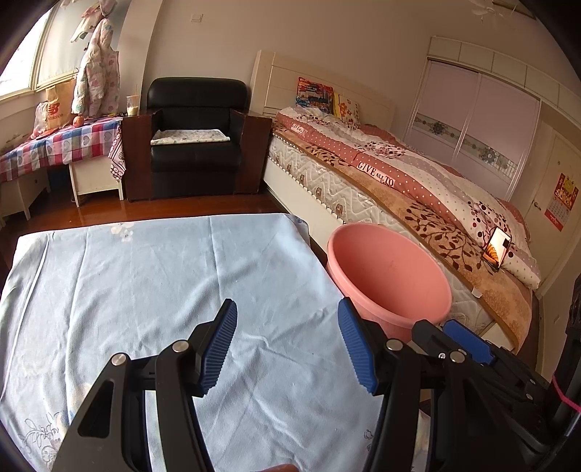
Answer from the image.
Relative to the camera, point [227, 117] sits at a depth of 1466 millimeters.
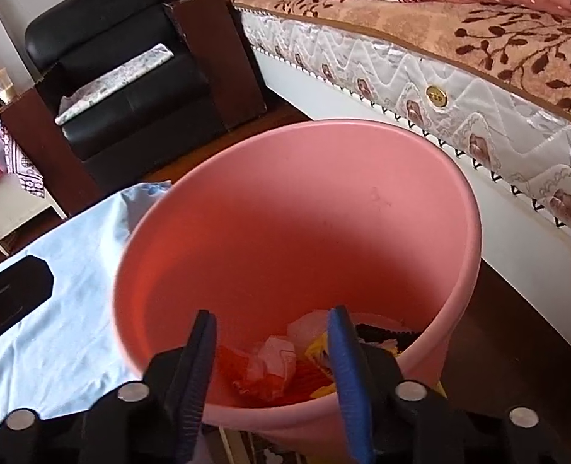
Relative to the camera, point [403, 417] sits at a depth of 73 millimeters.
